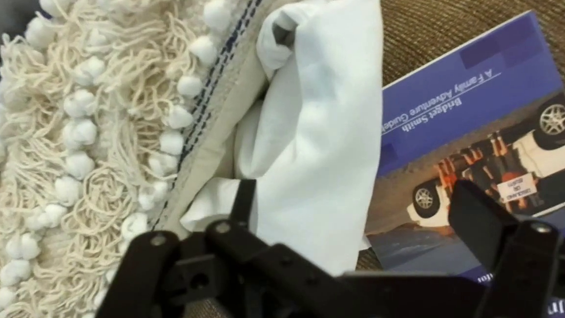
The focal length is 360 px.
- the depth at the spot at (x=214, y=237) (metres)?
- Roughly 0.111 m.
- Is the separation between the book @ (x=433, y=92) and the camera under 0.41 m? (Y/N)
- Y.
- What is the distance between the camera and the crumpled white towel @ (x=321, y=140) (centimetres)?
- Roughly 16.9 cm.
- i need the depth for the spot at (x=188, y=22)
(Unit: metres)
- Roughly 0.174 m.
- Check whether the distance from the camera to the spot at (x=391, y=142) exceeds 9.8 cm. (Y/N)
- Y.
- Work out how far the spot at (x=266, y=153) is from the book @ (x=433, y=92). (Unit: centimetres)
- Roughly 11.6 cm.
